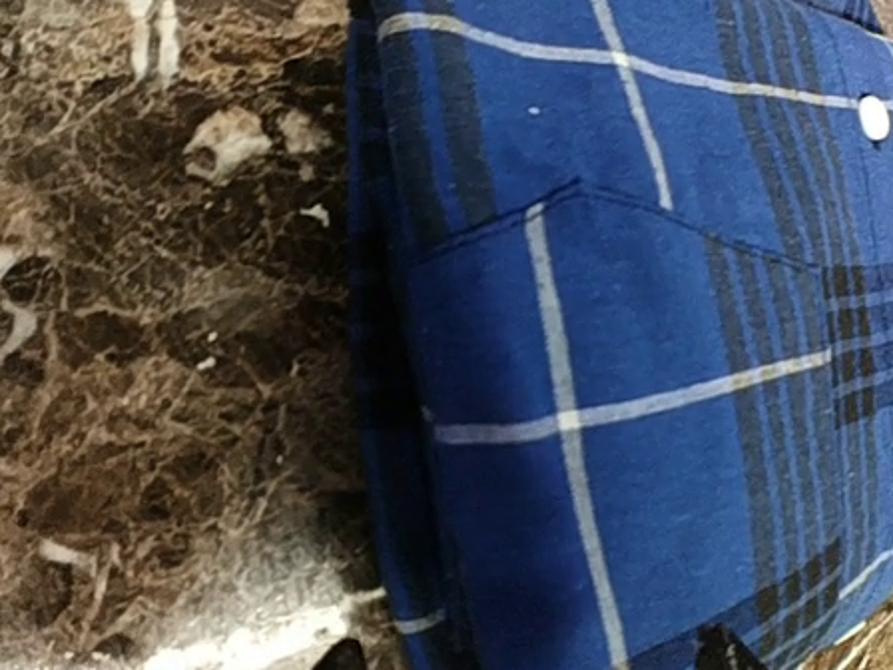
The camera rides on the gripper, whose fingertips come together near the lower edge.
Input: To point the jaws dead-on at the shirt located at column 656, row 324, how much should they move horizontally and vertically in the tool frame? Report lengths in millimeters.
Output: Move 22mm right and 35mm up.
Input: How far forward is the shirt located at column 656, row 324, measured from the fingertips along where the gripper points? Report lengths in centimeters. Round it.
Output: About 5cm.
